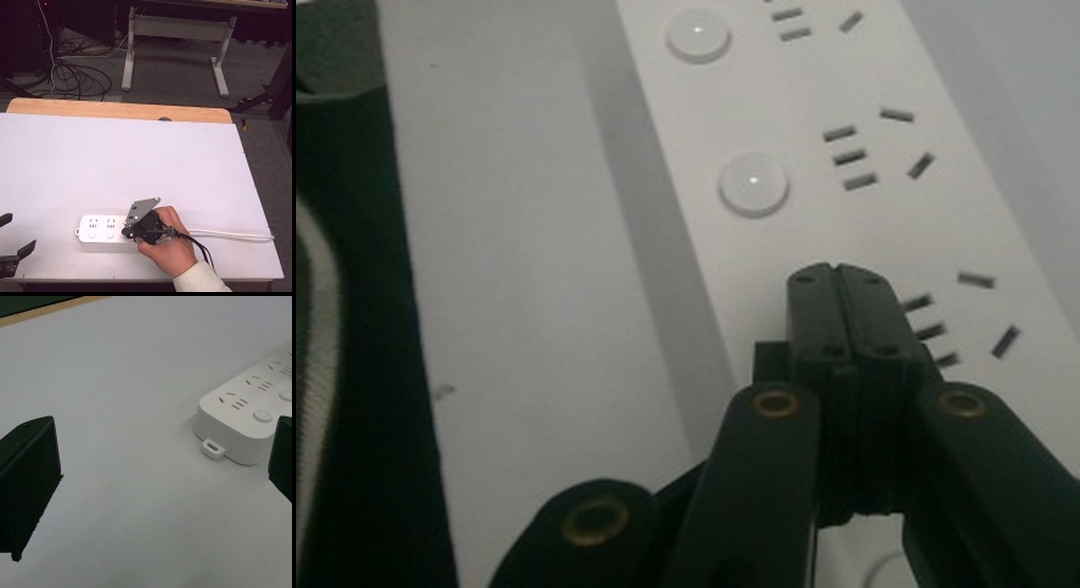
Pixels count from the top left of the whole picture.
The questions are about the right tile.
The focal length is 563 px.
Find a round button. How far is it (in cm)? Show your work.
Location: (757, 184)
Endpoints: (722, 200), (782, 171)
Span in the image = sqrt((782 - 722)^2 + (200 - 171)^2) = 67 px
Real span: about 1.5 cm
Depth = focal length * real span / span in the image = 563 * 1.5 / 67 = 12.6 cm
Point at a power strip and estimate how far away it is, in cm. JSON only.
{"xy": [843, 135], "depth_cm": 12.7}
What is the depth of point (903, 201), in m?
0.12
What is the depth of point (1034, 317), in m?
0.11
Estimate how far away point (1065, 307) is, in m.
0.15
